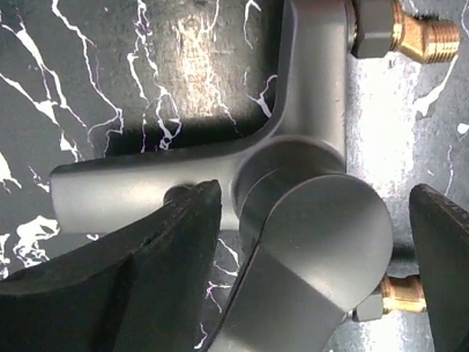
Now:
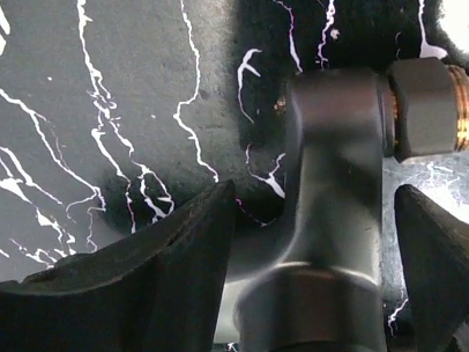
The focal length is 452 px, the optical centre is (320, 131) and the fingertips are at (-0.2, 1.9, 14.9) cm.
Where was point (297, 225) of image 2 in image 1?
[286, 102]
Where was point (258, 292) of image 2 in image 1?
[253, 160]
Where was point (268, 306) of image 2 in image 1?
[261, 169]
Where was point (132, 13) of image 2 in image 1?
out of view
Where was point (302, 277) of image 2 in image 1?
[287, 142]
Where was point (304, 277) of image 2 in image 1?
[288, 142]
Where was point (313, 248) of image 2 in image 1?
[297, 121]
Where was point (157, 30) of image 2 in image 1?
out of view
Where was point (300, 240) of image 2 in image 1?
[288, 114]
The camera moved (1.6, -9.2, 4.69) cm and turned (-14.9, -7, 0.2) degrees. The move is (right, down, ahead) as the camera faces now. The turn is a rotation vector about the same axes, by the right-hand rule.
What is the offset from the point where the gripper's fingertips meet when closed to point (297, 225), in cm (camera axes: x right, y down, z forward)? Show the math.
Match in image 1: (286, 102)
Lens distortion: small
With the camera's turn undone = (286, 102) rotated by (14.9, 7, -0.2) degrees = (341, -21)
Shift in y = -21 - 225 = -246 px
Pixels from centre = -21 - 131 = -152 px
Depth = (focal length * move down - pixels from centre * move ahead) / shift = (452 * (-9.2) - (-152) * 4.69) / (-246) = (-4158.4 - (-712.88)) / (-246) = -3445.52 / (-246) = 14.0 cm
Right of the camera = (x - centre x) * depth / focal length = (297 - 320) * 14.0 / 452 = -0.7 cm
Down from the camera = (y - centre y) * depth / focal length = (225 - 131) * 14.0 / 452 = 2.9 cm
Offset = (right, down, depth) - fingertips = (-0.7, 2.9, 14.0) - (-0.2, 1.9, 14.9) = (-0.5, 1.0, -0.9) cm
Would closing now pinch that exact spot? yes
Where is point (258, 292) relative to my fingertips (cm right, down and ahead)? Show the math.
Match in image 1: (253, 160)
Lens distortion: small
With the camera's turn undone = (253, 160) rotated by (14.9, 7, -0.2) degrees = (308, 42)
Shift in y = 42 - 292 = -250 px
Pixels from centre = 42 - 131 = -89 px
Depth = (focal length * move down - pixels from centre * move ahead) / shift = (452 * (-9.2) - (-89) * 4.69) / (-250) = (-4158.4 - (-417.41)) / (-250) = -3740.99 / (-250) = 15.0 cm
Right of the camera = (x - centre x) * depth / focal length = (258 - 320) * 15.0 / 452 = -2.1 cm
Down from the camera = (y - centre y) * depth / focal length = (292 - 131) * 15.0 / 452 = 5.3 cm
Offset = (right, down, depth) - fingertips = (-2.1, 5.3, 15.0) - (-0.2, 1.9, 14.9) = (-1.9, 3.4, 0.1) cm
Would closing now pinch that exact spot? no
